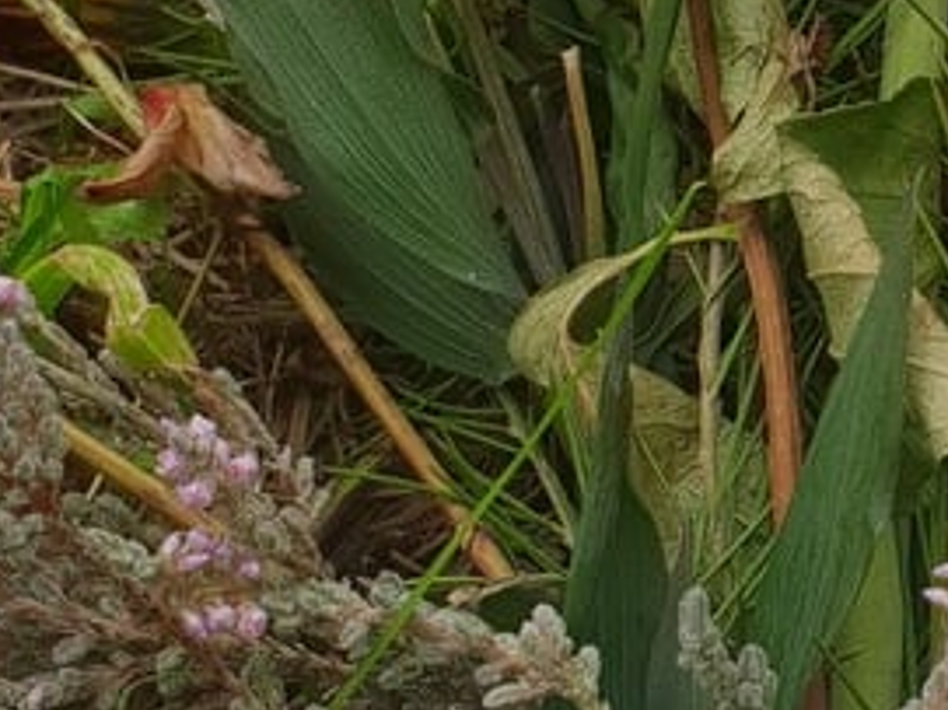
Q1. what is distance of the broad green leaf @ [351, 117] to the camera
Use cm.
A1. 54.1

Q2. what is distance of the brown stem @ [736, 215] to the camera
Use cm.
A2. 53.3

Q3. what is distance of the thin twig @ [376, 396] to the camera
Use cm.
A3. 54.5

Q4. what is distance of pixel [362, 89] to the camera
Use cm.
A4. 54.1

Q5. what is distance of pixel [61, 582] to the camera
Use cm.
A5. 48.1

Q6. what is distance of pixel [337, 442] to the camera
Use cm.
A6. 59.3

